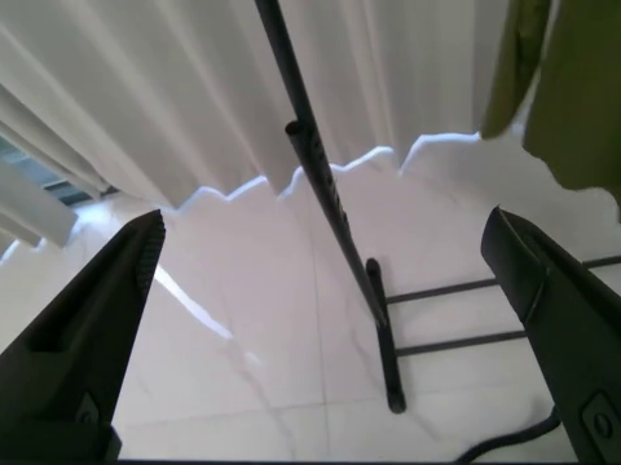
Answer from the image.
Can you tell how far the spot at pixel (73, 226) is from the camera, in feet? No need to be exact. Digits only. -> 5
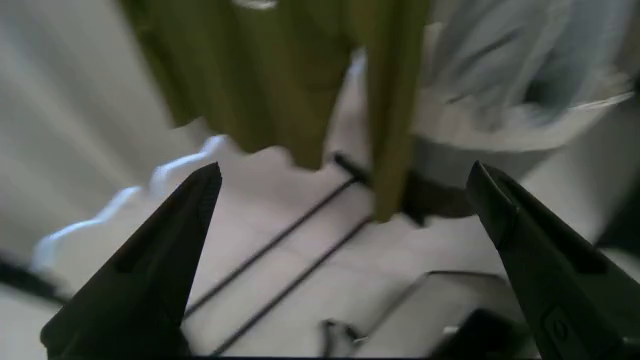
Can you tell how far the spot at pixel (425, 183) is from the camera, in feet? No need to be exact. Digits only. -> 3
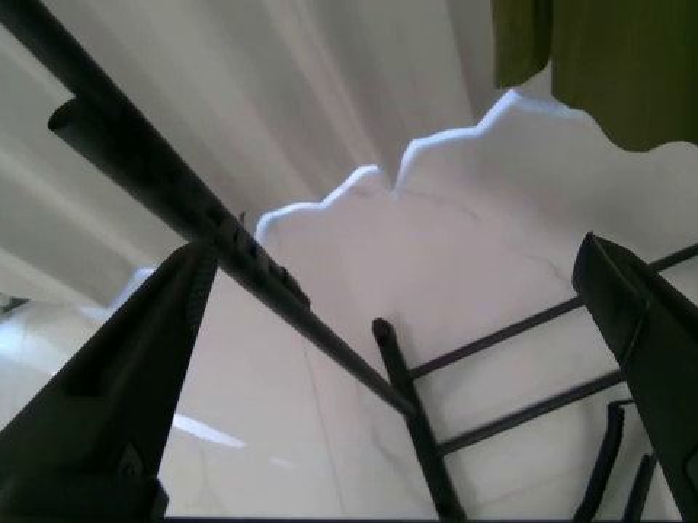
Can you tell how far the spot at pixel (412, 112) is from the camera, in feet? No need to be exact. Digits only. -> 4
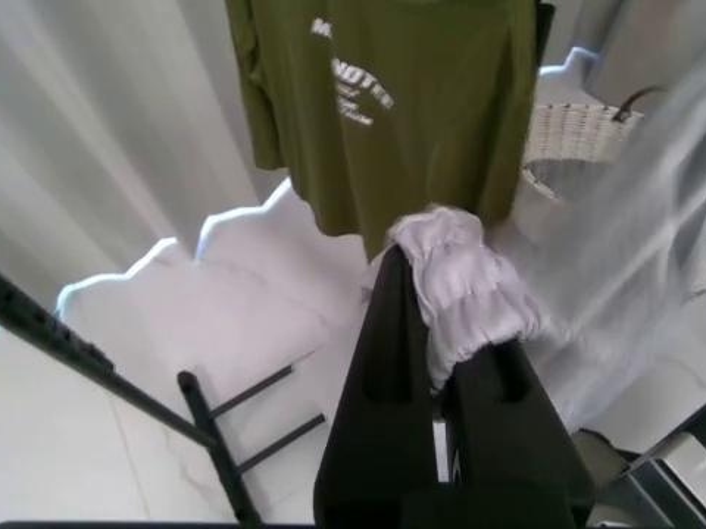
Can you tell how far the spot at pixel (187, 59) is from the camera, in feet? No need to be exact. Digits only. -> 3
